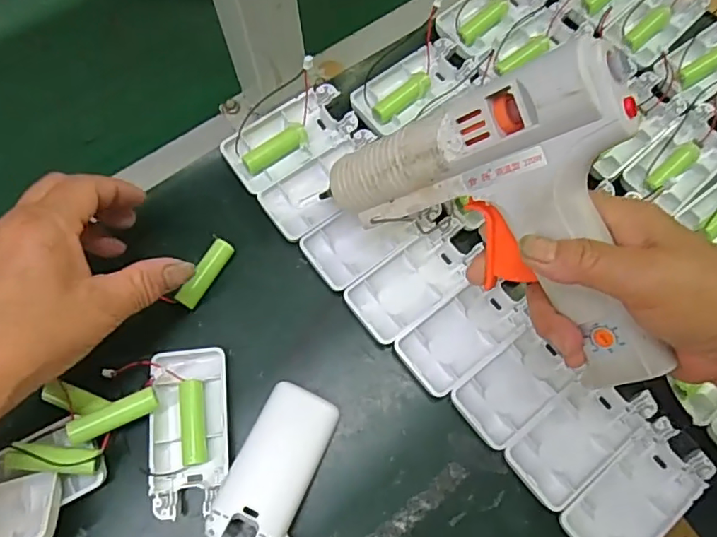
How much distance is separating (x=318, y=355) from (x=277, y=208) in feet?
0.35

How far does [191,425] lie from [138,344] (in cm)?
6.4

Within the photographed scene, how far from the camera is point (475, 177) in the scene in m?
0.29

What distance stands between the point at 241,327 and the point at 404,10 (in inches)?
11.12

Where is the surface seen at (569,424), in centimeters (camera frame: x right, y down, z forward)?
(13.2, 9.8, 34.7)

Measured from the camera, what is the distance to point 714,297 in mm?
239

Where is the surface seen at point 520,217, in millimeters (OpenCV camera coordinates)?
(81, -25, 278)

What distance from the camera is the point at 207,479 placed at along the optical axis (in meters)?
0.33

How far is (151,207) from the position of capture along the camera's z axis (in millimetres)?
387

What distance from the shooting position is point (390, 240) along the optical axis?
37.8cm

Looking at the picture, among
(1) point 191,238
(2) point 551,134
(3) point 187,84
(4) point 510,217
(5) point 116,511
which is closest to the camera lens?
(2) point 551,134

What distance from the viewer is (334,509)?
0.33m

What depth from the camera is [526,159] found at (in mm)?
266

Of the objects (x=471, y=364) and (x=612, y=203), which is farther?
(x=471, y=364)

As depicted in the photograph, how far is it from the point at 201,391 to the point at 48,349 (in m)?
0.10

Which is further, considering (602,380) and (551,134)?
(602,380)

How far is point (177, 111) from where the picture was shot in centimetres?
43.4

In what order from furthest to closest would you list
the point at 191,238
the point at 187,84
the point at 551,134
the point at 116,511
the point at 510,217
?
the point at 187,84 > the point at 191,238 > the point at 116,511 > the point at 510,217 > the point at 551,134

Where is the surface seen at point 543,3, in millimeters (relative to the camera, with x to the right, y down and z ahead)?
(144, -207, 431)

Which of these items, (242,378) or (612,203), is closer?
(612,203)

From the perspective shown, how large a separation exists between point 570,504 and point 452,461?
7.0 centimetres

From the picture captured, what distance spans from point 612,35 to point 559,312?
25.7 cm

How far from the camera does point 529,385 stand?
1.148ft
